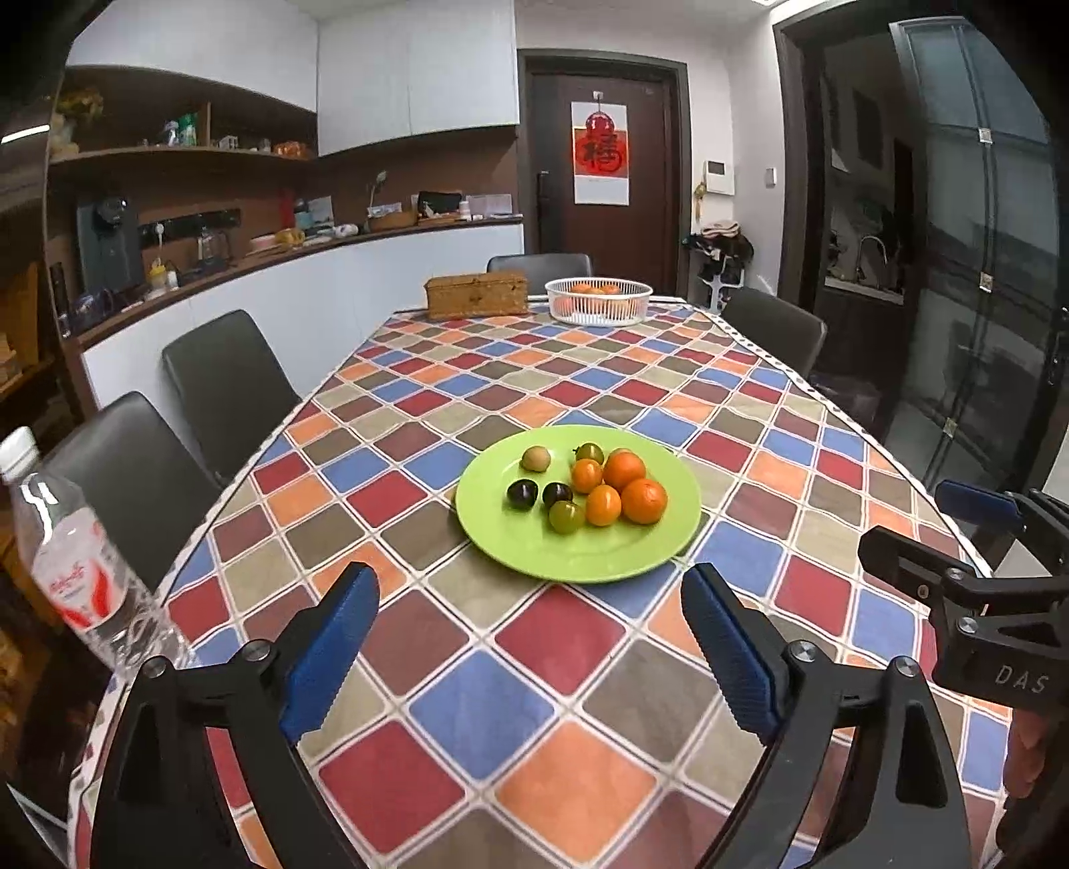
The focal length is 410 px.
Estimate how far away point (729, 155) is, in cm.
172.7
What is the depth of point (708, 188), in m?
1.851
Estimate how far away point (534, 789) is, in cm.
17.0
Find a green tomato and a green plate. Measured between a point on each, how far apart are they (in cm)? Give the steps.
Green tomato: pixel (566, 514), depth ≈ 32.9 cm
Green plate: pixel (518, 538), depth ≈ 33.1 cm
Offset across the image ≈ 4.4 cm
Depth offset = 33.1 − 32.9 = 0.2 cm
Straight-line distance = √(offset across the image² + depth offset²) = √(4.4² + 0.2²) = 4.4 cm
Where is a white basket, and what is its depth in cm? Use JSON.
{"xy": [580, 309], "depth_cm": 85.5}
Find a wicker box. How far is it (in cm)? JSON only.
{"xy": [492, 294], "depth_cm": 96.0}
